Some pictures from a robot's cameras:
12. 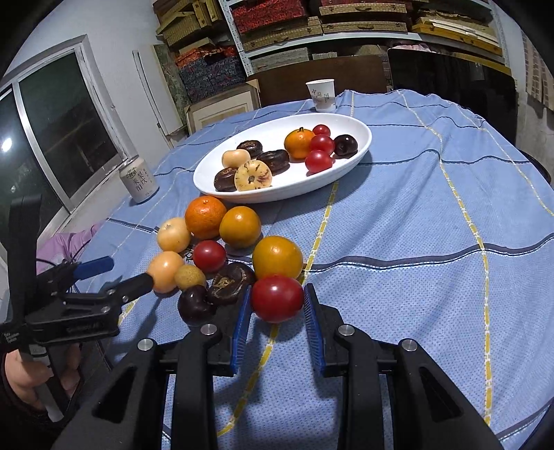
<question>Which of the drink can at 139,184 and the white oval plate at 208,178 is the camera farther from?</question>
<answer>The drink can</answer>
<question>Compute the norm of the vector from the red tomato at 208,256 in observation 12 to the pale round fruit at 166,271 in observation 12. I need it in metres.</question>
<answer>About 0.045 meters</answer>
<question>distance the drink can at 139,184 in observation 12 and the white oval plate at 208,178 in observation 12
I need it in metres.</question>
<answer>About 0.189 meters</answer>
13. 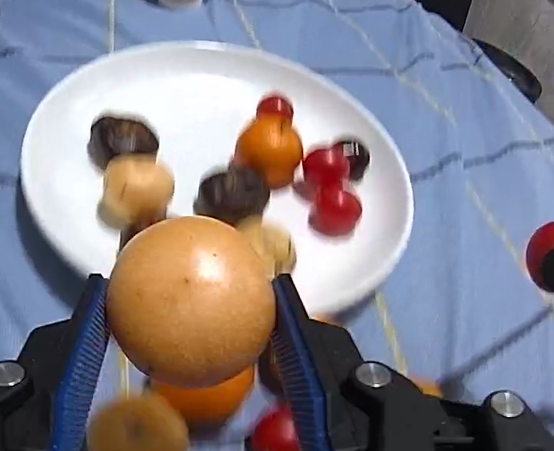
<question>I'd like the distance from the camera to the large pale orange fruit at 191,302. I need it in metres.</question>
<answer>About 0.101 meters</answer>
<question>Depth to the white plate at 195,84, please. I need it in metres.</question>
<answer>About 0.359 meters</answer>
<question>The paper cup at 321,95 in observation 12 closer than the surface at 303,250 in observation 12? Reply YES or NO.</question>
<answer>NO</answer>
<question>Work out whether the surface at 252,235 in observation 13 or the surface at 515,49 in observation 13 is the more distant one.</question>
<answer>The surface at 515,49 in observation 13</answer>
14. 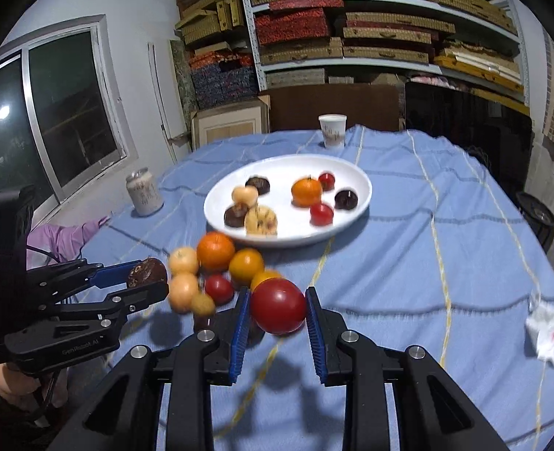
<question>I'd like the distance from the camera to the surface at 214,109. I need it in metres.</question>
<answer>About 1.485 meters</answer>
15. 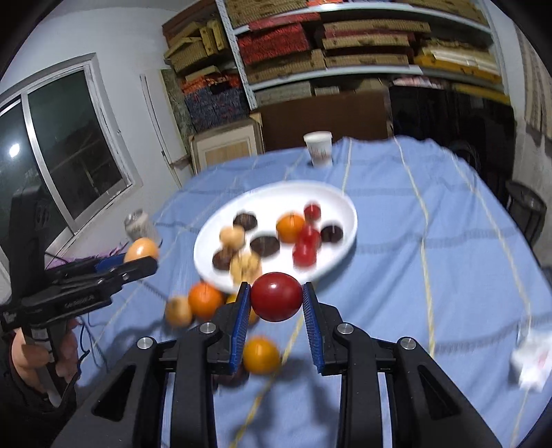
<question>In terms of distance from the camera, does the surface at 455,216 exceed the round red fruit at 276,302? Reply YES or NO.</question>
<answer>YES</answer>
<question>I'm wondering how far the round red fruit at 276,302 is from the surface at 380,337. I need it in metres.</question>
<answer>About 0.142 meters</answer>
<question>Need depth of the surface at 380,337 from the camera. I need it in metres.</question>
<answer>About 0.180 meters</answer>
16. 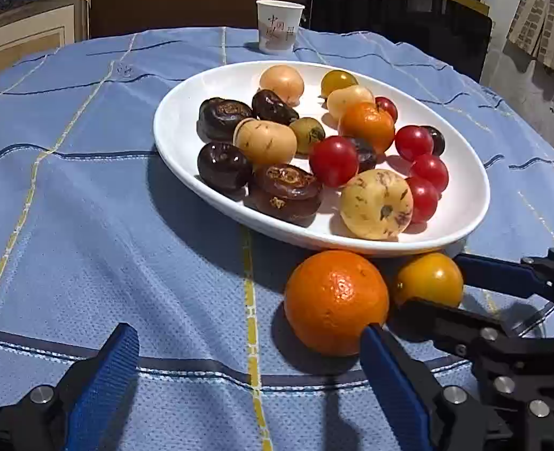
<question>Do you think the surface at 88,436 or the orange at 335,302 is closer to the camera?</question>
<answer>The surface at 88,436</answer>
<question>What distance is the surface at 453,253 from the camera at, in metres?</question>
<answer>About 0.202 meters</answer>
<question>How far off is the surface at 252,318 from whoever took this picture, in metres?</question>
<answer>About 0.153 meters</answer>
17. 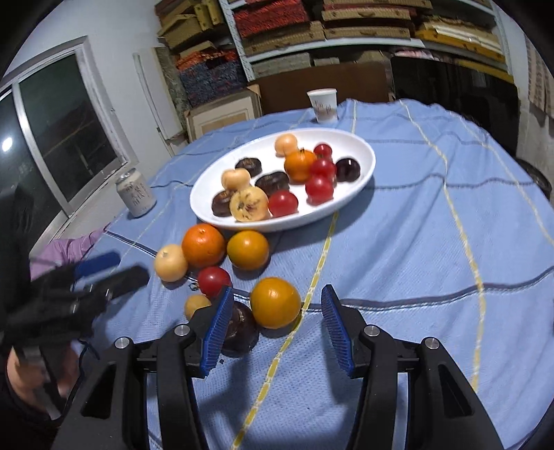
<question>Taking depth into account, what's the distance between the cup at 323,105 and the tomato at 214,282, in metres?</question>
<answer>About 0.466 meters</answer>
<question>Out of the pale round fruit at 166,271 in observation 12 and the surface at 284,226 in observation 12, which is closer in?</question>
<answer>The pale round fruit at 166,271 in observation 12</answer>
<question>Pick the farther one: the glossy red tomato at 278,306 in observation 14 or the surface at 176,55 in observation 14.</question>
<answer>The surface at 176,55 in observation 14</answer>
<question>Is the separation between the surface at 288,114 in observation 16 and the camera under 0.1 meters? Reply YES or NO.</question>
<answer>NO</answer>
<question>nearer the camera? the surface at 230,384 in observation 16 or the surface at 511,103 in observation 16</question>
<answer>The surface at 230,384 in observation 16</answer>
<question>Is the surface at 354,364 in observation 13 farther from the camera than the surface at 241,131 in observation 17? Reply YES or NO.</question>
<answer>NO</answer>
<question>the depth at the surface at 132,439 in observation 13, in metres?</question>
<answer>About 0.168 meters</answer>
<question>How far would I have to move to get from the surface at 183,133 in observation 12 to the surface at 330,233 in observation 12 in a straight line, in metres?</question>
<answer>About 1.757 meters</answer>
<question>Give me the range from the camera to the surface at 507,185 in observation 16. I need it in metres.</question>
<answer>About 0.265 meters</answer>
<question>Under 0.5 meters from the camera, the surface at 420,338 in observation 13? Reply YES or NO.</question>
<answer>YES</answer>
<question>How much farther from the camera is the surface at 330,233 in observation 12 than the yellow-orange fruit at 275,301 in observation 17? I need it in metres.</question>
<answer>0.047 meters</answer>
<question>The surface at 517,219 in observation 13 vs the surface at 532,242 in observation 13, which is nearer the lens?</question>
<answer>The surface at 532,242 in observation 13</answer>
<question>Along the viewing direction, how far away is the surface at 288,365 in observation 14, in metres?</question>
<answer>About 0.162 meters</answer>
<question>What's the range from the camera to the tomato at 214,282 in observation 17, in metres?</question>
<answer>About 0.177 meters</answer>
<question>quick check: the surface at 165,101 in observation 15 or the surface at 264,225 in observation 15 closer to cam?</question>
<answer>The surface at 264,225 in observation 15</answer>
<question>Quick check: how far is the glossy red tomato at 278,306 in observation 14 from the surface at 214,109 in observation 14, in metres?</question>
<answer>About 1.715 meters</answer>
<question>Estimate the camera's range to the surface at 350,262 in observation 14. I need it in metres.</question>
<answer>About 0.246 meters</answer>
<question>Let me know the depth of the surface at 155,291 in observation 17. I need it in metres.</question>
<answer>About 0.212 meters</answer>
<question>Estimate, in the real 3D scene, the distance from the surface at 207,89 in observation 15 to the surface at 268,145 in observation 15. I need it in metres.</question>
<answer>About 0.726 meters</answer>
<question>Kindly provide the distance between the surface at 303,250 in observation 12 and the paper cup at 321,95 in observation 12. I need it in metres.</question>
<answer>About 0.448 meters</answer>
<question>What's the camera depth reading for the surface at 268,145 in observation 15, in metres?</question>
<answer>About 1.398 meters</answer>
